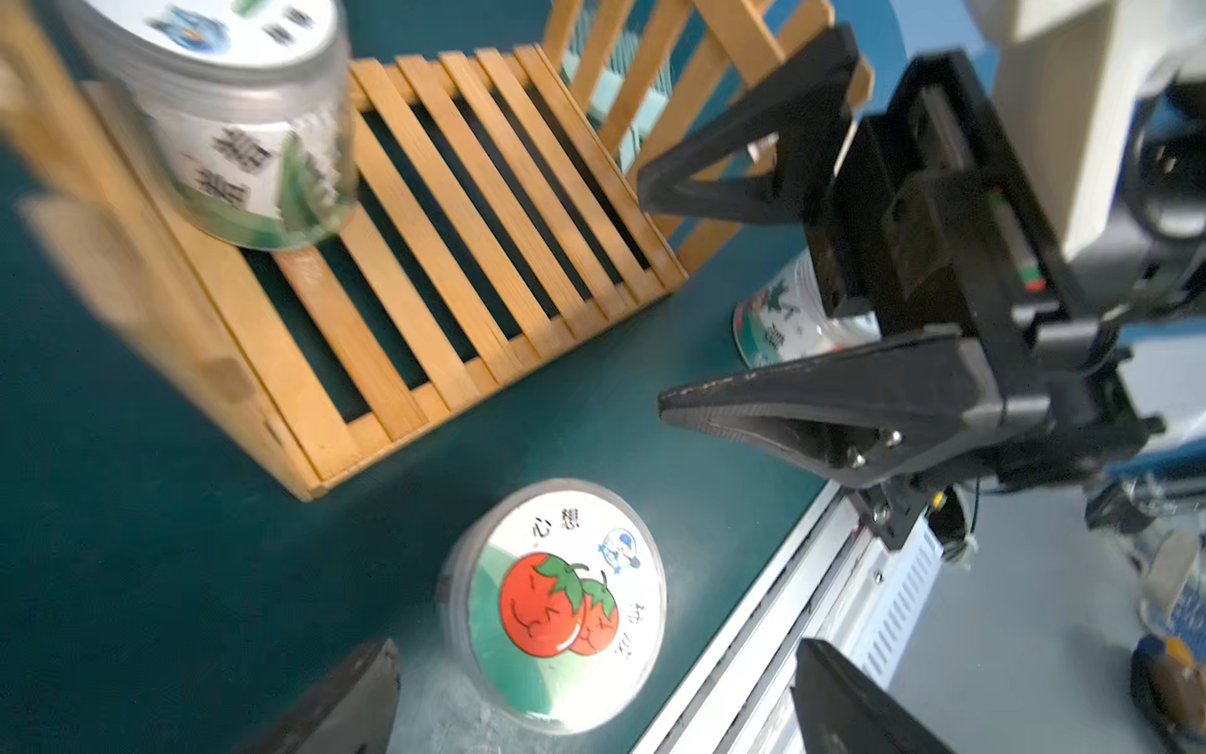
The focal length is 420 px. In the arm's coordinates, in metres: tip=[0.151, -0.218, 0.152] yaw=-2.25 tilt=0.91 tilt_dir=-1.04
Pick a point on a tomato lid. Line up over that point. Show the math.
Tomato lid: pixel (555, 606)
Spot straight below the gripper: (524, 627)
Error right in the image ~ 0.011 m
Error up in the image ~ 0.006 m
Image right, in the arm's axes = (cos(yaw), sin(yaw)) = (cos(-2.25), sin(-2.25)) = (-0.628, -0.778)
Image up, in the arm's axes = (-sin(yaw), cos(yaw)) = (0.778, -0.628)
Move = error right * image right + error up * image up = 0.011 * (-0.628, -0.778) + 0.006 * (0.778, -0.628) = (-0.002, -0.012) m
Goal = tip + move = (0.151, -0.218) + (-0.002, -0.012) = (0.149, -0.230) m
Distance to move = sqrt((-0.002)**2 + (-0.012)**2) = 0.012 m
Already lined up (within 0.02 m)? 0.012 < 0.02, so yes
